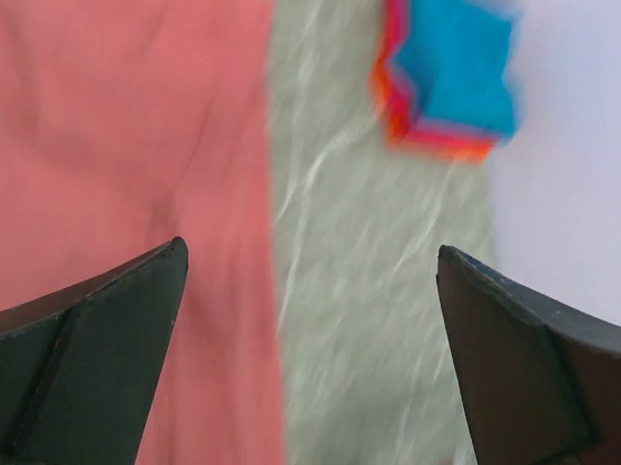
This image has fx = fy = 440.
Operator: By how much should the gripper move forward to bring its tips level with the salmon cloth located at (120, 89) in metres? Round it.
Robot: 0.23
Operator: Please report the left/right offset of the salmon cloth from the gripper. Answer in metres. Round it. Positive means right.
Robot: -0.18
